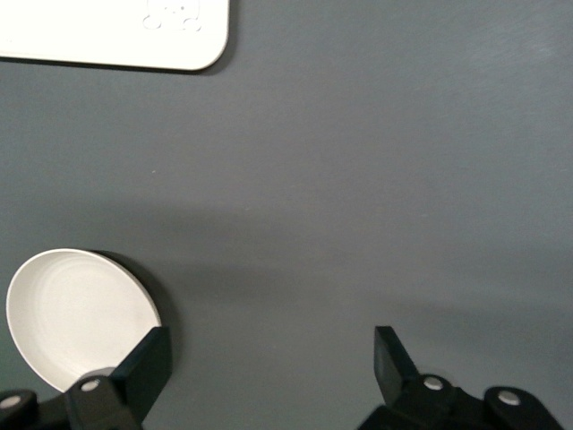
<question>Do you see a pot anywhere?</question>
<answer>no</answer>
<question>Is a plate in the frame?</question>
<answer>yes</answer>
